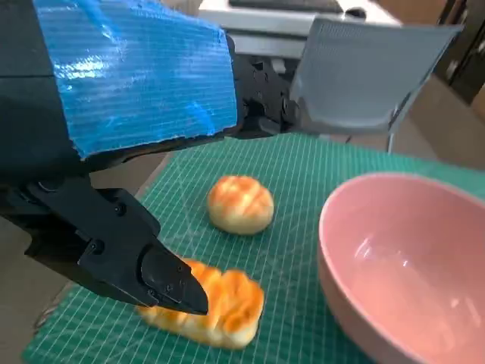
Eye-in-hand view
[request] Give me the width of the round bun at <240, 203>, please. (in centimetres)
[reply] ~7.7 centimetres.
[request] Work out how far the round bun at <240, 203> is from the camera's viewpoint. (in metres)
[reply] ~0.325 metres.
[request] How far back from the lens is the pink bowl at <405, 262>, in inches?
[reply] ~12.6 inches.
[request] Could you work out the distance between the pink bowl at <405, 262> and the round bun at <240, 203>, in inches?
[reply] ~7.5 inches.
